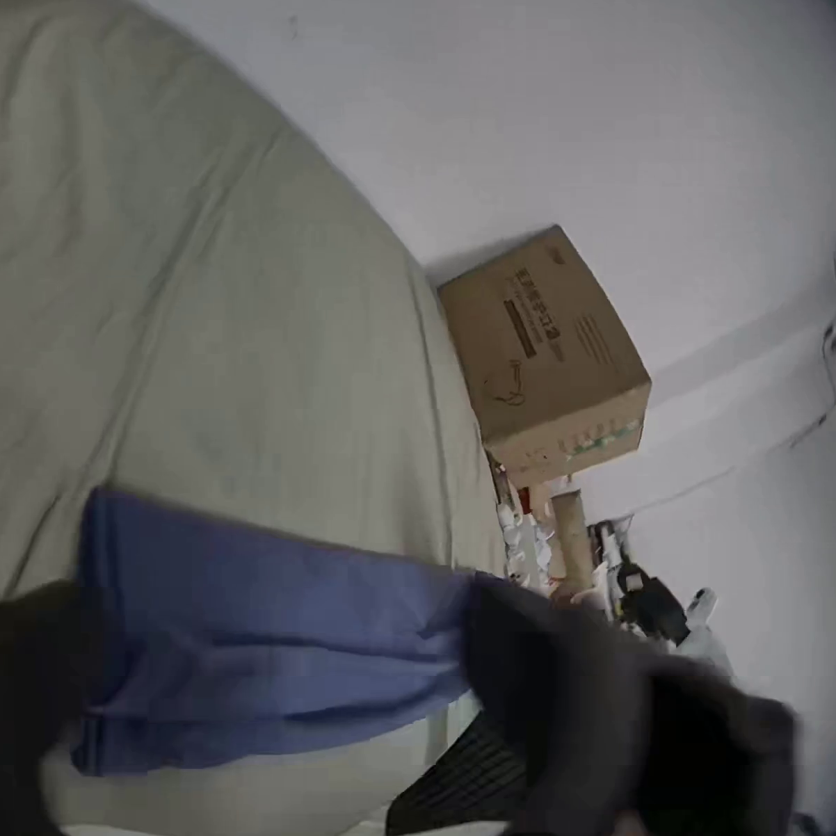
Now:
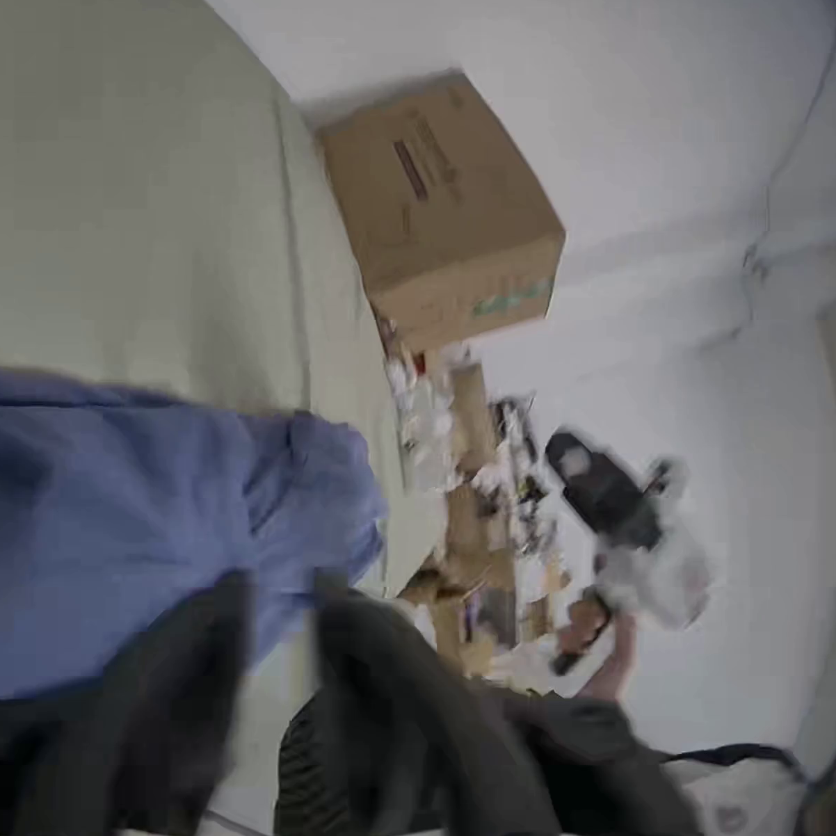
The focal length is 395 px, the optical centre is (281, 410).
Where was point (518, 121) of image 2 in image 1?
[608, 260]
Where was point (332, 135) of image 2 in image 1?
[450, 291]
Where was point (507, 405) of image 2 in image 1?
[605, 528]
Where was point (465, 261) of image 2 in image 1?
[567, 414]
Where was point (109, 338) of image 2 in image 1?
[359, 525]
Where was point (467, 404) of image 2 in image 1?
[566, 533]
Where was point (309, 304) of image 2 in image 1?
[448, 472]
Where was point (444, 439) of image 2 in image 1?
[545, 569]
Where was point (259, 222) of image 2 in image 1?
[417, 412]
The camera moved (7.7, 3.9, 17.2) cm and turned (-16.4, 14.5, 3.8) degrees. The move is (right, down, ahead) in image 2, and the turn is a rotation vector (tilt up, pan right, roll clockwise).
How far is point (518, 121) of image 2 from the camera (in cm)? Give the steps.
Same point in image 1: (608, 260)
Lens distortion: too large to triangulate
Depth ≈ 94.0 cm
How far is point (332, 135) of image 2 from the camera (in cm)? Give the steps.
Same point in image 1: (450, 291)
Lens distortion: too large to triangulate
Depth ≈ 97.3 cm
